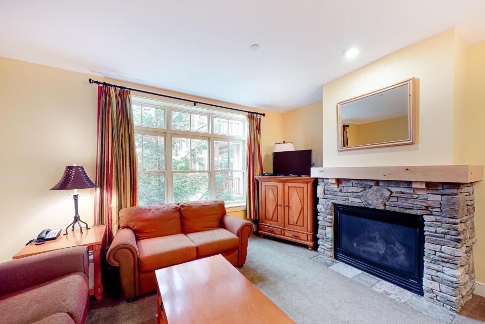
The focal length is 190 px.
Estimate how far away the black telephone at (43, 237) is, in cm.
200.8
